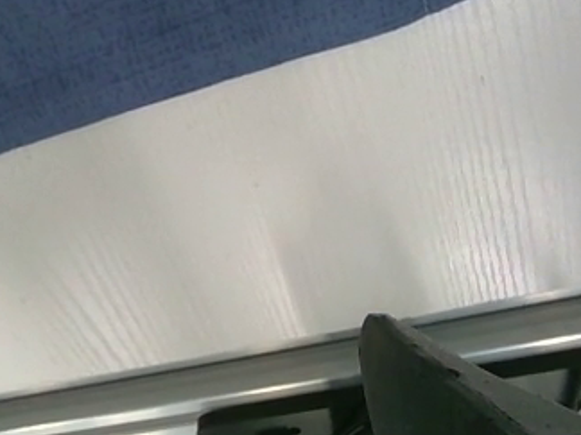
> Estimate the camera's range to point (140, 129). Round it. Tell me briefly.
I'd say 10 inches.
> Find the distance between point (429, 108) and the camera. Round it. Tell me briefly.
10 inches, roughly.
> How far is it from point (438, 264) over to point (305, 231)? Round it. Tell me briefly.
Looks like 2 inches.
